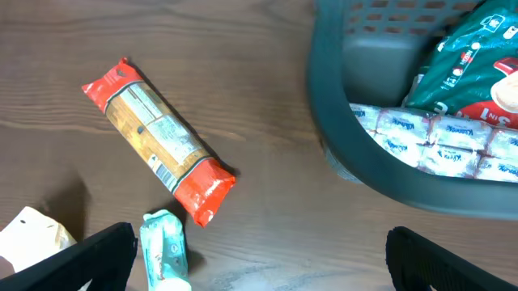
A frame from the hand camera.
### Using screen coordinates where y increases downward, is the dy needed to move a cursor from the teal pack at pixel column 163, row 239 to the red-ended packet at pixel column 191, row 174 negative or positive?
Negative.

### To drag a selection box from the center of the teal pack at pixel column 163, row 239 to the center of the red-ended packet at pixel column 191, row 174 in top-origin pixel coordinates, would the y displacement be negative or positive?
Negative.

